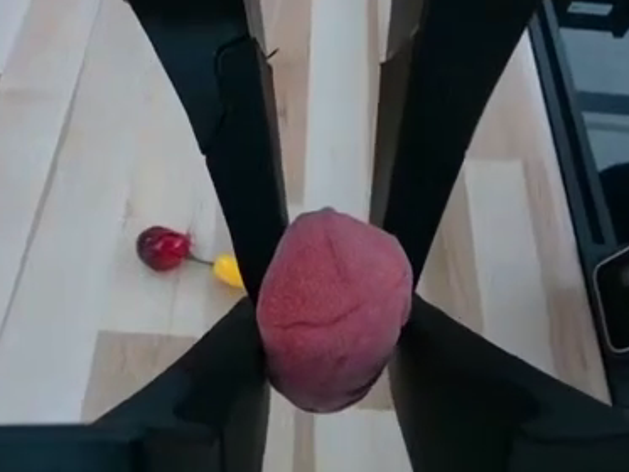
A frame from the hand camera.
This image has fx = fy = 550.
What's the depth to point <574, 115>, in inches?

About 13.1 inches from the camera.

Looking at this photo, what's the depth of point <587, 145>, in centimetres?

Depth: 32.2 centimetres.

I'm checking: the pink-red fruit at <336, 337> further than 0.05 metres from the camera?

Yes

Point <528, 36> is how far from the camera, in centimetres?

It's 35.9 centimetres away.

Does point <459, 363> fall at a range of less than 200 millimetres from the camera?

Yes

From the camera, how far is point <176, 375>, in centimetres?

Maybe 7.0 centimetres.

